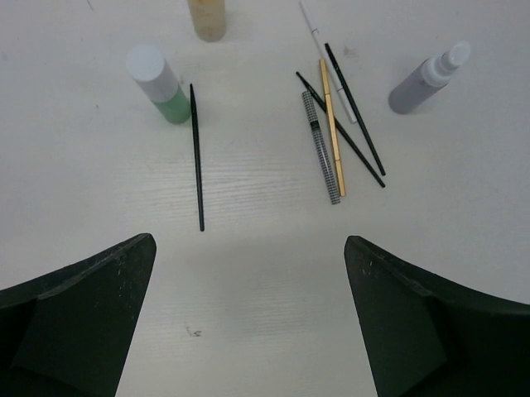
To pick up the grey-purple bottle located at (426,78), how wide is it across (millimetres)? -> roughly 29 millimetres
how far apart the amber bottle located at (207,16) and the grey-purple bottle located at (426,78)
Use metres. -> Somewhere around 0.217 metres.
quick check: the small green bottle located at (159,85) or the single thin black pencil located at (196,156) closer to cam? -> The nearer one is the small green bottle.
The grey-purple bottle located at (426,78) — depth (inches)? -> Maybe 11.5 inches.
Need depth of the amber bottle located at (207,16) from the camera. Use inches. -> Roughly 12.4 inches from the viewpoint.
